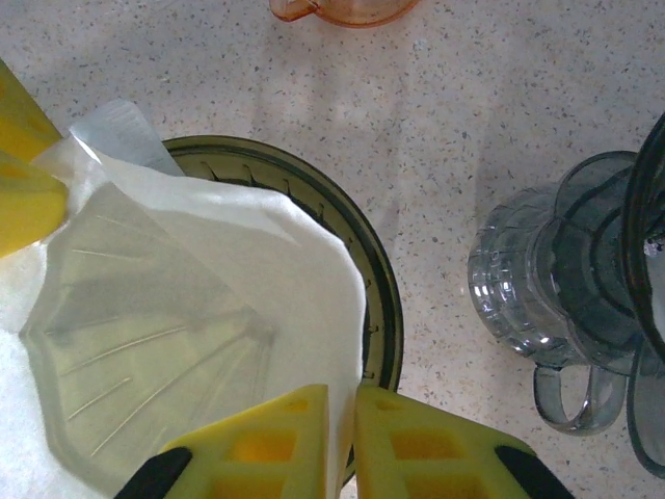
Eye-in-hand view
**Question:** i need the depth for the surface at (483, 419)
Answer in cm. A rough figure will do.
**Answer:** ~26 cm

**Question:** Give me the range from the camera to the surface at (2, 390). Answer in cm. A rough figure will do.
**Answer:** ~10 cm

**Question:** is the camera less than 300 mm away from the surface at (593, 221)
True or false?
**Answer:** true

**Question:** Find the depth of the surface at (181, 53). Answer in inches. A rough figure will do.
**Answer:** ~12 in

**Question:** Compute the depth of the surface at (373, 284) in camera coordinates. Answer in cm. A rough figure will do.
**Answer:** ~11 cm

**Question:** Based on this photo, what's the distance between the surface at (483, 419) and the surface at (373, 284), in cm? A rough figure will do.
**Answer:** ~20 cm

